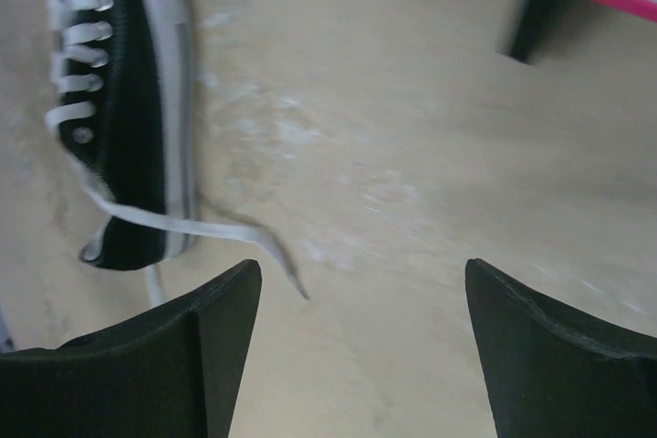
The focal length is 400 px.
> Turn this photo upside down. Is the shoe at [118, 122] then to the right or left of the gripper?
right
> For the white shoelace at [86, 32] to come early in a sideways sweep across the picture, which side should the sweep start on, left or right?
left
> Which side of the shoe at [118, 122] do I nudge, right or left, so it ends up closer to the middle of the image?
left
